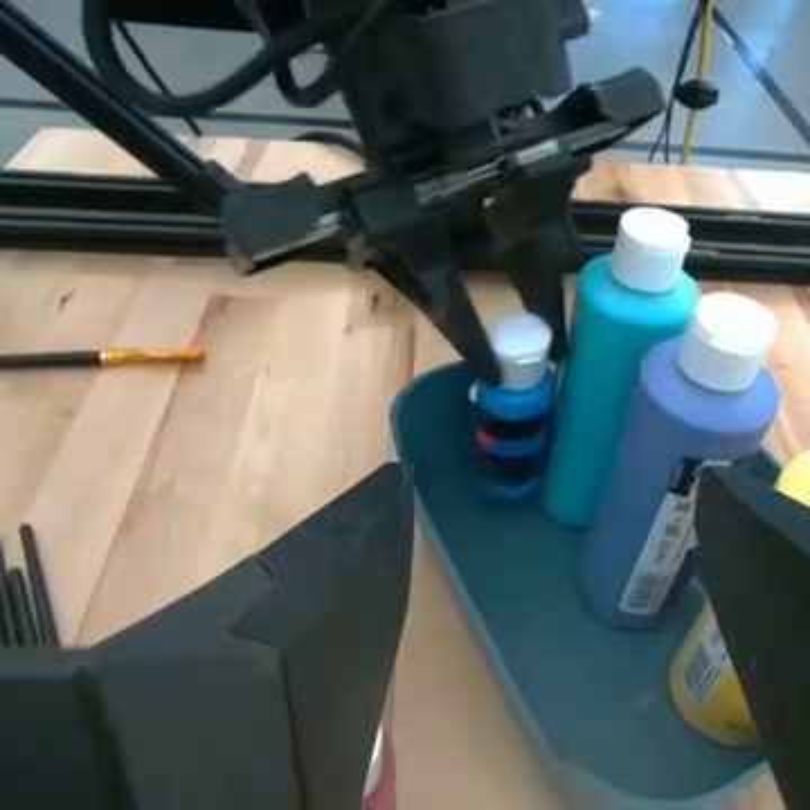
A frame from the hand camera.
Question: Suppose the small blue bottle seen at [511, 406] stays put and the yellow bottle seen at [718, 689] gets nudged toward it. Seen from the camera, does the yellow bottle seen at [718, 689] slide left or right?
Answer: left

Question: With the photo rotated by one half turn, is the yellow bottle seen at [718, 689] to the right or left of the small blue bottle seen at [511, 406]?
Answer: left

